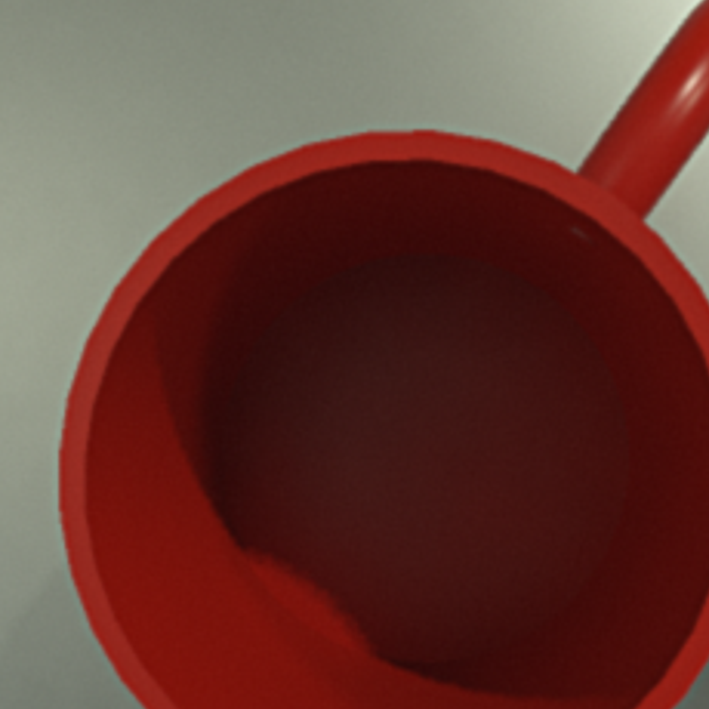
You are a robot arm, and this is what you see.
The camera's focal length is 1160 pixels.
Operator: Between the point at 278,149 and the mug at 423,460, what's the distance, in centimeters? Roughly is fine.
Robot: The actual distance between the point at 278,149 and the mug at 423,460 is close to 6 centimeters.
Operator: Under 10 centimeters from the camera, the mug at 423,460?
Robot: no
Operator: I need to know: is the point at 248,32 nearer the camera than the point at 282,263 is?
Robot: no
